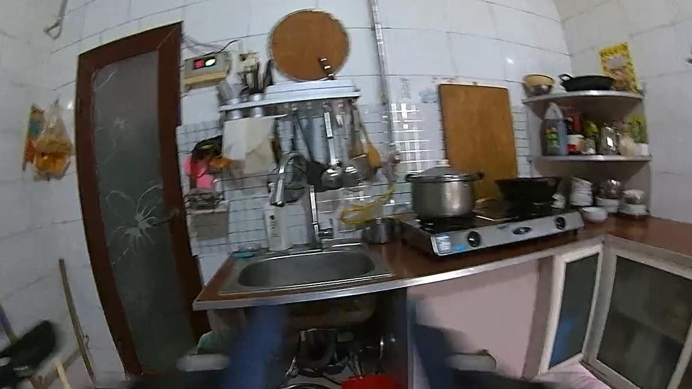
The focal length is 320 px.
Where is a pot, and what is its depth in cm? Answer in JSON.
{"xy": [443, 190], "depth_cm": 106.0}
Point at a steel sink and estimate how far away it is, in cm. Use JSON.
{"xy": [304, 271], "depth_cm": 105.3}
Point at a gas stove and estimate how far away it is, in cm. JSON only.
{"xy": [492, 229], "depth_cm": 99.1}
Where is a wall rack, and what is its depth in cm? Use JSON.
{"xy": [318, 90], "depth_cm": 130.6}
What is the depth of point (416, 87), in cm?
140.8
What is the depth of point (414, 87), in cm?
140.7
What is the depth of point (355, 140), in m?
1.34
